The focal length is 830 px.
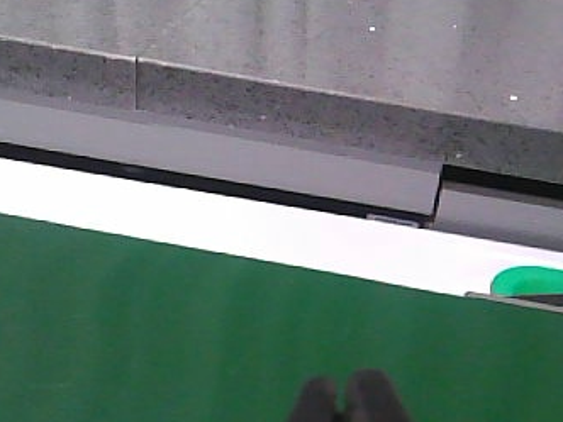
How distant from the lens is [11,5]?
65.3cm

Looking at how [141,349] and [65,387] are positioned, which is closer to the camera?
[65,387]

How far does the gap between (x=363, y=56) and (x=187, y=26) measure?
0.459ft

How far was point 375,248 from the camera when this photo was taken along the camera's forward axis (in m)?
0.58

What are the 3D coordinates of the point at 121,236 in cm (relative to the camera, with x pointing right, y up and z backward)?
(-8.1, -1.3, -43.1)

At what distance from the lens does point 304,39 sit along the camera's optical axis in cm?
66.7

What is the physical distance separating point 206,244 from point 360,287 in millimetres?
177

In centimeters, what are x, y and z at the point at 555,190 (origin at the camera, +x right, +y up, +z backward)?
(19.8, 1.5, -59.2)

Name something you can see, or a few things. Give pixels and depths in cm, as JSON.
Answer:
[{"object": "belt", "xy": [180, 336], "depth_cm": 36.9}]

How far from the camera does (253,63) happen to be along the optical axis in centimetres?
60.4

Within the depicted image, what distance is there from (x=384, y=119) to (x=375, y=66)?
7.5 centimetres

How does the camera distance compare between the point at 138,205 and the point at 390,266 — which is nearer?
the point at 390,266

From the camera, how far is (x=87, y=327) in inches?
14.51

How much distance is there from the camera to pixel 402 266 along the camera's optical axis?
561mm

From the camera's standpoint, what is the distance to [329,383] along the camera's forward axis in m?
0.11

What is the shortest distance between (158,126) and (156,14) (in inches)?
4.85

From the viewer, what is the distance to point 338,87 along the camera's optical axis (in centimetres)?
58.0
